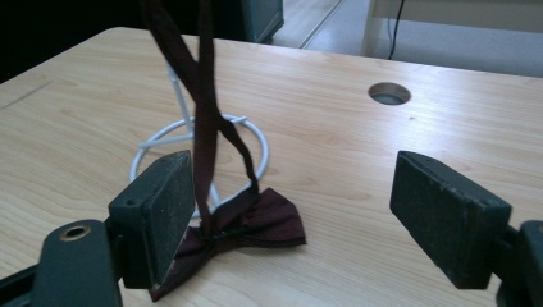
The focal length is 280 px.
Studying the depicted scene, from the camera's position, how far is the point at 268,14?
1.944 m

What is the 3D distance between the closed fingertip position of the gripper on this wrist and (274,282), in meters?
0.117

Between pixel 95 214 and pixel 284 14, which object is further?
pixel 284 14

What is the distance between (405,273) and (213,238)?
0.444 feet

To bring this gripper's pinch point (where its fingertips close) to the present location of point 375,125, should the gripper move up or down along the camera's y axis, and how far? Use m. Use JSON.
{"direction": "up", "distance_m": 0.036}

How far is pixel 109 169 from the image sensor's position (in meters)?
0.280

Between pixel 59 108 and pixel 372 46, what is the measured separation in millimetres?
1563

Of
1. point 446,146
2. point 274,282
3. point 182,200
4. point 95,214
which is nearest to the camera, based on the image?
point 182,200

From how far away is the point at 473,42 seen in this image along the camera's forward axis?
1833 mm

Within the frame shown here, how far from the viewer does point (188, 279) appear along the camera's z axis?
19.8cm

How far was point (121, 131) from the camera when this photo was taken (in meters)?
0.322

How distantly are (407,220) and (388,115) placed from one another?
0.816ft

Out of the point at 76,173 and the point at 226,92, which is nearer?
the point at 76,173

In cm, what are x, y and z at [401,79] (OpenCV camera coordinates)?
(17.0, -9.5, 36.0)

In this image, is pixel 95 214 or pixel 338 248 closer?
pixel 338 248

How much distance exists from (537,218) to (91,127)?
444 mm

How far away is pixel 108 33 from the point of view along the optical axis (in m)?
0.541

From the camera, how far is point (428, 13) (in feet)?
3.999

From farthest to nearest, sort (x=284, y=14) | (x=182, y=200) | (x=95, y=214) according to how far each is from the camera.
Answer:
1. (x=284, y=14)
2. (x=95, y=214)
3. (x=182, y=200)

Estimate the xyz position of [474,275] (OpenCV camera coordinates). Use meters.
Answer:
(0.049, 0.030, 0.067)

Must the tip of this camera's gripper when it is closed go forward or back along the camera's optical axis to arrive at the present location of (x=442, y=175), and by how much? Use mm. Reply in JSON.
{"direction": "back", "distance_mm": 36}

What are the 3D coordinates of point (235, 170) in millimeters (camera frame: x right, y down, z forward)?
(-34, 17, 267)

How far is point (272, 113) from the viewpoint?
1.075 ft

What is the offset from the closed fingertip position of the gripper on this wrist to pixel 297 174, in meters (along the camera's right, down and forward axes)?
(0.016, 0.013, 0.148)

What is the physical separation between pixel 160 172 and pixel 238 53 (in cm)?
40.2

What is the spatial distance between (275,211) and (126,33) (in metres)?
0.507

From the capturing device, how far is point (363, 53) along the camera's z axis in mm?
1523
